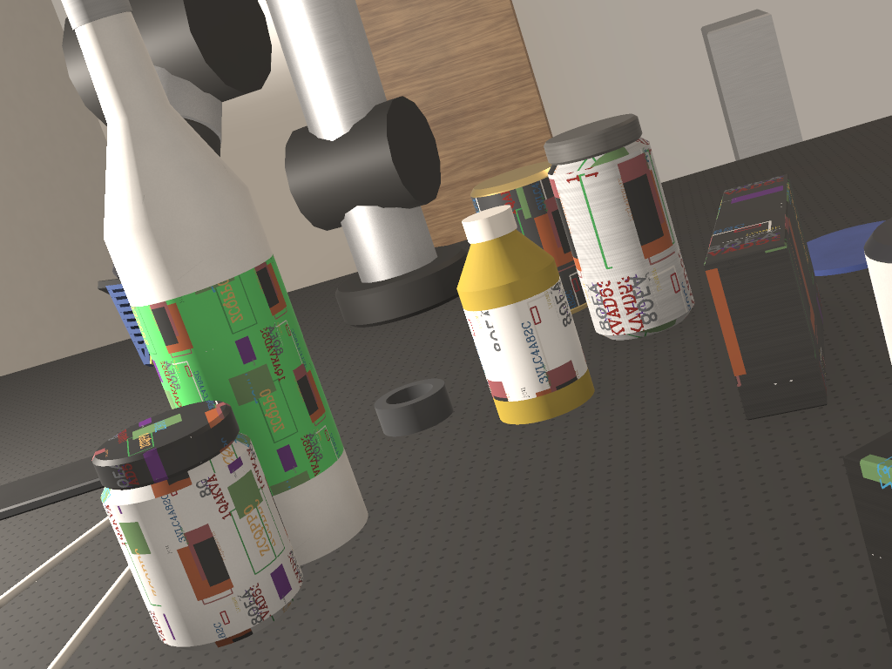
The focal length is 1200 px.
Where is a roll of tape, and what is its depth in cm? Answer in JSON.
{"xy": [414, 407], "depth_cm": 75.1}
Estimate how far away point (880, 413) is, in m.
0.561
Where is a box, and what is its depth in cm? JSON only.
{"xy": [767, 299], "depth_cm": 58.0}
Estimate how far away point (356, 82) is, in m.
1.057
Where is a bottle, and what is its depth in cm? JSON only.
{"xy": [212, 286], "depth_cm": 57.6}
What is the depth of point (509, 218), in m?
0.692
